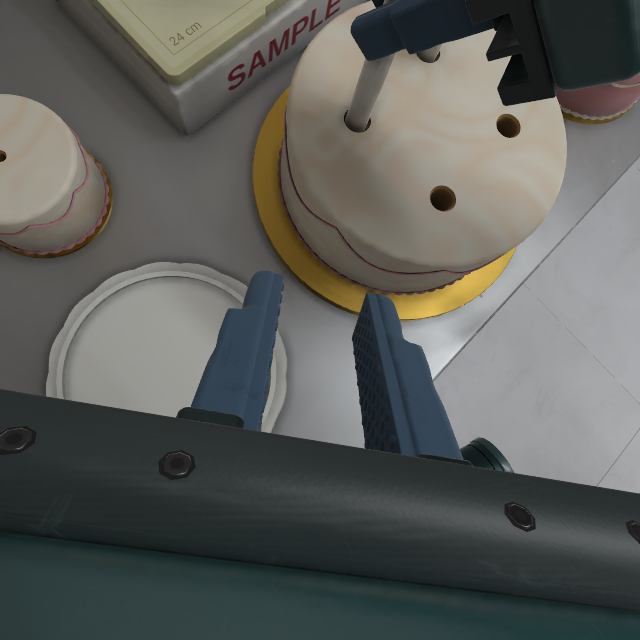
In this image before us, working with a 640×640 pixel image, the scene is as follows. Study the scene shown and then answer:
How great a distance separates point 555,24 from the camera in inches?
5.36

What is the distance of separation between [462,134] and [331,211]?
120 millimetres

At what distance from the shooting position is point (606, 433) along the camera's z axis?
123.6 cm

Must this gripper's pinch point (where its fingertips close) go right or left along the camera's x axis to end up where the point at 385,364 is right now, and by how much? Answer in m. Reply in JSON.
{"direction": "right", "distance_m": 0.018}

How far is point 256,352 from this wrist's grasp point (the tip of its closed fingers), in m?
0.05

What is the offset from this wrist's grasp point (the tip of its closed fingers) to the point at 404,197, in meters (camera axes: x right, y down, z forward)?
(0.061, -0.083, 0.149)

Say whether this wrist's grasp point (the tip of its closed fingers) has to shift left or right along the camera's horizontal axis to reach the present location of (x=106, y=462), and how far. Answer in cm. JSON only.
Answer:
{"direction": "left", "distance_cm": 2.8}

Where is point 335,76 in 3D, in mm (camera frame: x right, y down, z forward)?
(11, -177, 308)

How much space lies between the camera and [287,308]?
0.38 metres

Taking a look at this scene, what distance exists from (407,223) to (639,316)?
137.7 cm

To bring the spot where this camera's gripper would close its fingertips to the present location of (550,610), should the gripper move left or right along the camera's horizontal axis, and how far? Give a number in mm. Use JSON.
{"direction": "right", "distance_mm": 29}

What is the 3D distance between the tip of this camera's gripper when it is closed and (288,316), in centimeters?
22.9

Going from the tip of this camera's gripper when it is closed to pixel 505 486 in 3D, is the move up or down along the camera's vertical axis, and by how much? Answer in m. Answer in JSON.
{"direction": "down", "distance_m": 0.031}

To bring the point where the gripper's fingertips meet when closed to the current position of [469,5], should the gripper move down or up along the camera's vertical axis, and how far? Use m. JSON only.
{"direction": "up", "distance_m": 0.102}

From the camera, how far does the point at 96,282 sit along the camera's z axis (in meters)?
0.36

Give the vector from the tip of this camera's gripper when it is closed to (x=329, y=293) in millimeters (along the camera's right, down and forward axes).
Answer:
(9, -19, 223)

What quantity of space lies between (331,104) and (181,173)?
0.16 meters

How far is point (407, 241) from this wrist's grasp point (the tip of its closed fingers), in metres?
0.17

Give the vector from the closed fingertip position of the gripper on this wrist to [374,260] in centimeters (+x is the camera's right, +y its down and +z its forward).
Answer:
(4.1, -4.0, 16.1)

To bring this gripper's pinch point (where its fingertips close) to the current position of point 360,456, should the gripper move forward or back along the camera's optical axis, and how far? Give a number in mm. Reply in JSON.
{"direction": "back", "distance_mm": 87}
